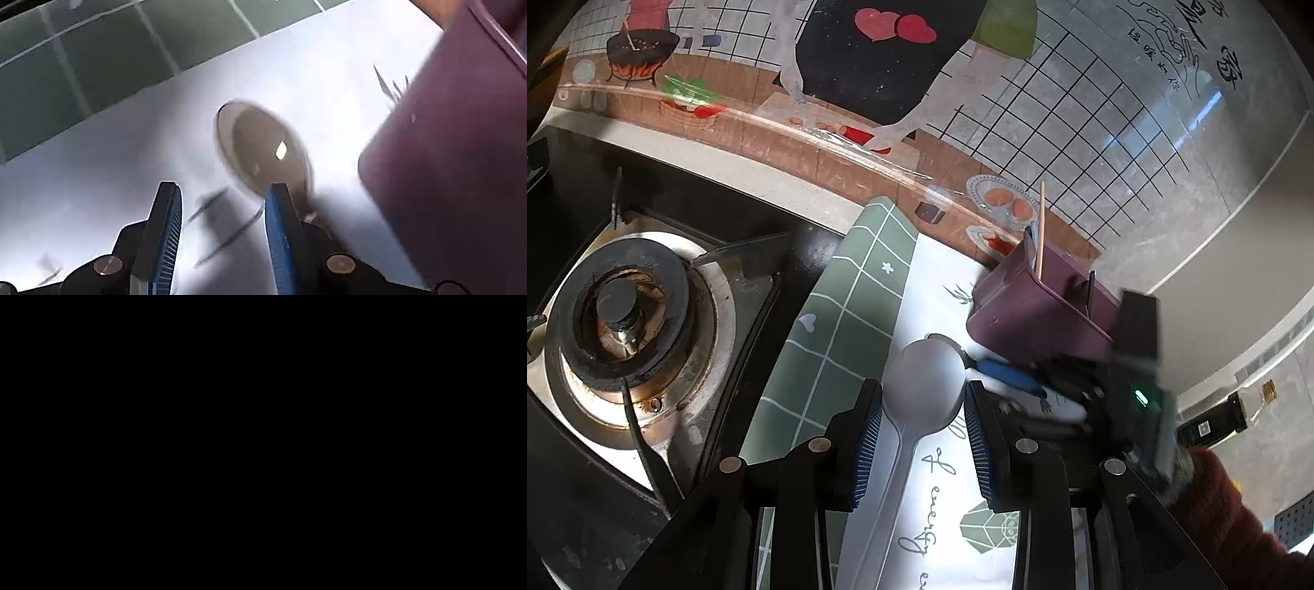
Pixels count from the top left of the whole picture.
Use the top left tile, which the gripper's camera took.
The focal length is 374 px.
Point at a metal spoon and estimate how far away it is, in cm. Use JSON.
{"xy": [261, 149], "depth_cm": 16.5}
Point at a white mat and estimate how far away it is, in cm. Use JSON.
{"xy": [104, 173], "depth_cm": 15.4}
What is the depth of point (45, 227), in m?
0.139
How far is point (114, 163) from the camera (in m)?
0.156
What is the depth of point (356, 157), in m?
0.167
